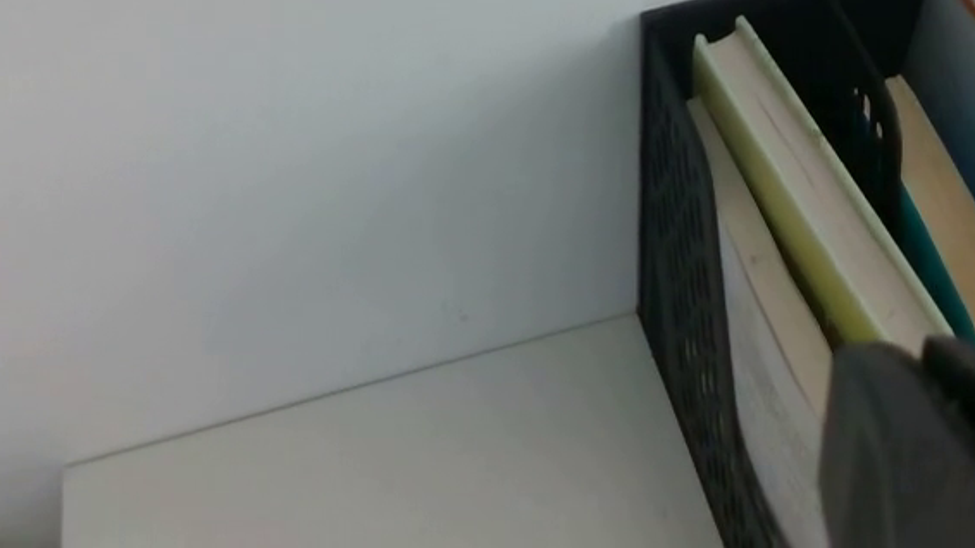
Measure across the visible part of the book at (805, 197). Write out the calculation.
Actual span ≈ 3.7 cm
Edges: (769, 221), (847, 170)
Span in the image = √((847 - 769)² + (221 - 170)²) = 93 px
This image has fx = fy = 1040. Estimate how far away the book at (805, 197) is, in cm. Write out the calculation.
Depth = focal length · actual span / span in the image = 1040 · 3.7 / 93 = 41.4 cm
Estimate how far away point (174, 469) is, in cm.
66.3
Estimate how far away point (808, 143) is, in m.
0.417
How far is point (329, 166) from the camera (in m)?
0.493
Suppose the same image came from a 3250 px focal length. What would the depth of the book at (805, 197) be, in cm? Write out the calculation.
Depth = focal length · actual span / span in the image = 3250 · 3.7 / 93 = 129.3 cm
